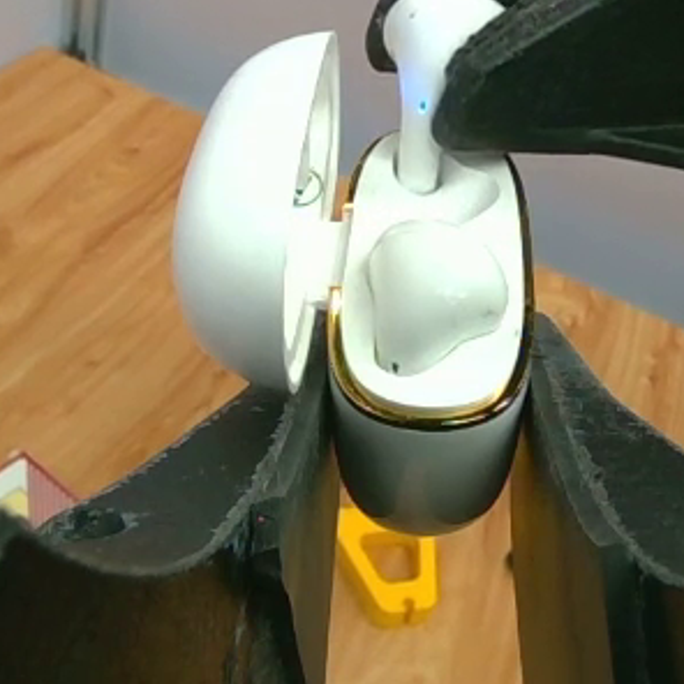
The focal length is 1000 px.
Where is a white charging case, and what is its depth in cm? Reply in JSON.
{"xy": [269, 255], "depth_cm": 9.8}
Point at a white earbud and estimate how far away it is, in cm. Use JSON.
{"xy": [440, 12], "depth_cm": 12.7}
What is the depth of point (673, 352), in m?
0.83
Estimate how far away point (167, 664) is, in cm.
5.0
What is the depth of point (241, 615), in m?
0.06
